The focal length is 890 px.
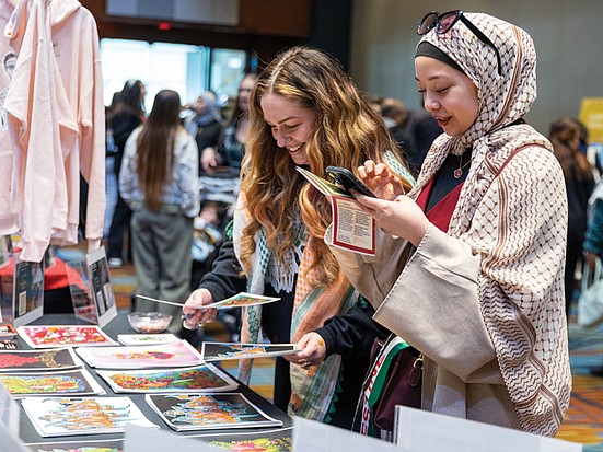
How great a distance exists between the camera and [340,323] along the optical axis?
200 centimetres

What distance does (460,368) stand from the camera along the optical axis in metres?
1.60

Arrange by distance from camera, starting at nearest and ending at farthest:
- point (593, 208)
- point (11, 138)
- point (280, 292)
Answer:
point (280, 292) < point (11, 138) < point (593, 208)

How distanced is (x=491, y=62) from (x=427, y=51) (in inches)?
5.0

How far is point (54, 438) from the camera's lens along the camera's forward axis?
1.60 metres

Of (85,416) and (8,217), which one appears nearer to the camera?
(85,416)

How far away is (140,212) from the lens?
19.9 feet

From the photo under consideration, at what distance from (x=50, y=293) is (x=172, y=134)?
3.03 m

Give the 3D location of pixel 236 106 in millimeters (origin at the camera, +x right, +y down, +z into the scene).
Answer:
(-471, -870, 6513)

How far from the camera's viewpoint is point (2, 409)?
0.93 metres

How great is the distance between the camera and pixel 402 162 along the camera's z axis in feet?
7.21

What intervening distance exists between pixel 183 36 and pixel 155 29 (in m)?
0.34

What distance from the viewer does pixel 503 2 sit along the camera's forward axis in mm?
9116

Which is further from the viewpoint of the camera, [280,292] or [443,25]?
[280,292]

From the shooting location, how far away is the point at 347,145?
2110 millimetres

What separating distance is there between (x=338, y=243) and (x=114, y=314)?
1280mm

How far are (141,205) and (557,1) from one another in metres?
4.64

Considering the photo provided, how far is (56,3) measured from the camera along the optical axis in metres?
2.86

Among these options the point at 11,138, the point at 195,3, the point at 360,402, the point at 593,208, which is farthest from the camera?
the point at 195,3

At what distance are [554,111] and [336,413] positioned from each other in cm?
698

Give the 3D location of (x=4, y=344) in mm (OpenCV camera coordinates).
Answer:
(-780, 311, 2344)

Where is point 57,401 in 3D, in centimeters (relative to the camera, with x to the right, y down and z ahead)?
(-50, 36, 181)

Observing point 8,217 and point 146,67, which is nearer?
point 8,217
